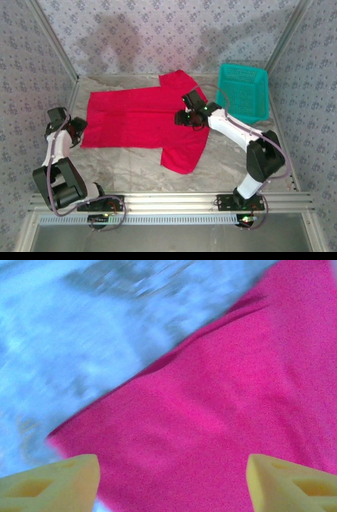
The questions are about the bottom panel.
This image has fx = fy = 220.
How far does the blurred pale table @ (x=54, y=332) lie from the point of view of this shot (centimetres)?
About 16 centimetres.
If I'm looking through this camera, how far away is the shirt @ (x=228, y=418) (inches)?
About 9 inches.
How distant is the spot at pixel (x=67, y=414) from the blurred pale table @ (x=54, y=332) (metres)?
About 0.06 metres.
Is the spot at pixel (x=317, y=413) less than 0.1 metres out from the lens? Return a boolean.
False
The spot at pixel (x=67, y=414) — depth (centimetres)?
About 16 centimetres.
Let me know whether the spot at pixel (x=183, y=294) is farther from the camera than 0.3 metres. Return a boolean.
False
